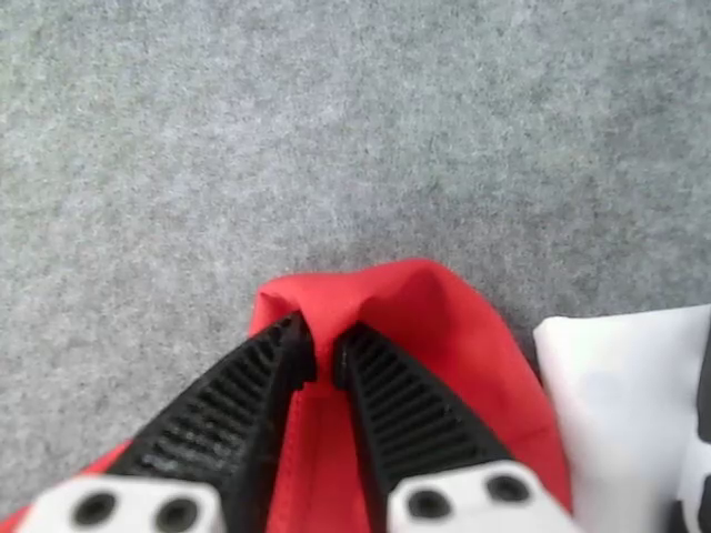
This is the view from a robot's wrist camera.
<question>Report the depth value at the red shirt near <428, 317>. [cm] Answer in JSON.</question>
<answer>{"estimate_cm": 12.9}</answer>
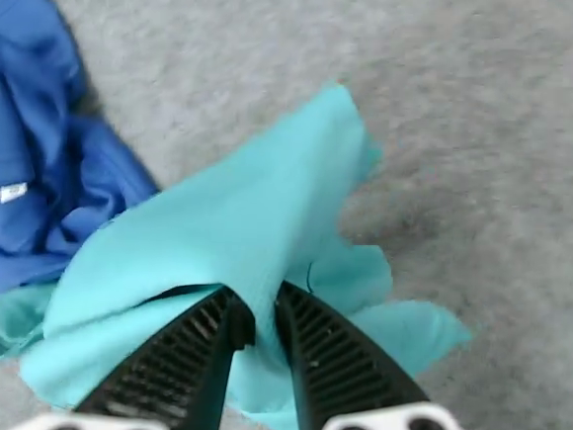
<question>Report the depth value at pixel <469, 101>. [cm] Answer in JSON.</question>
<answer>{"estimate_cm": 29.4}</answer>
